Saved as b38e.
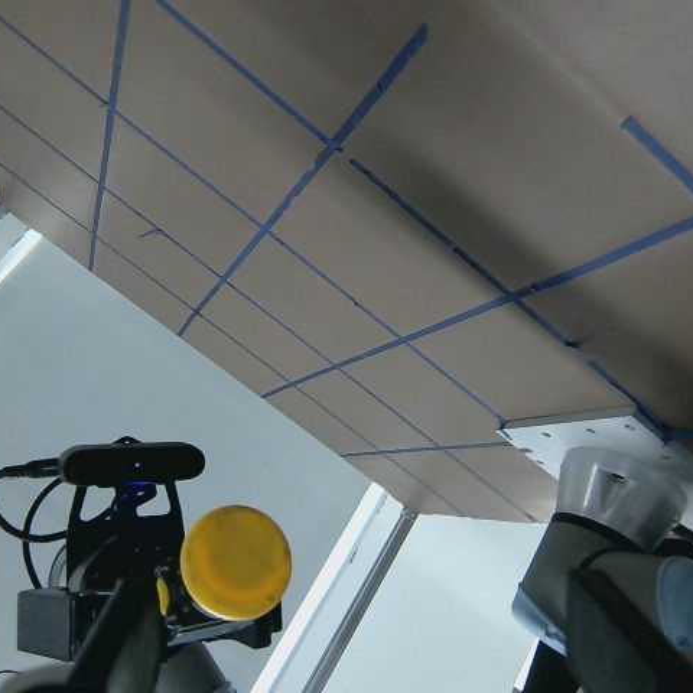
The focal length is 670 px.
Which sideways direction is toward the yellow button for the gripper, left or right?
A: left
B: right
A: left

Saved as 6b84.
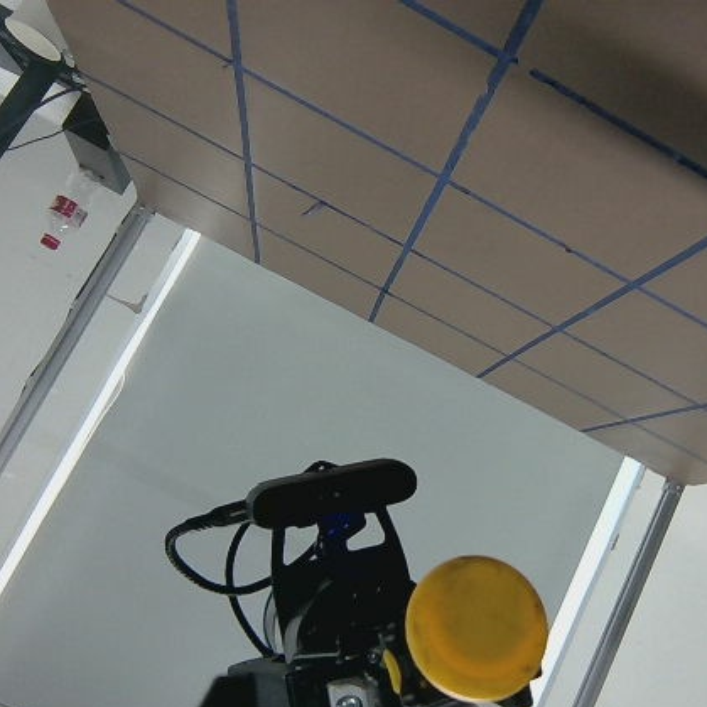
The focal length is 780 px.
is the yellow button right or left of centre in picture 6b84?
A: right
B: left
A: right

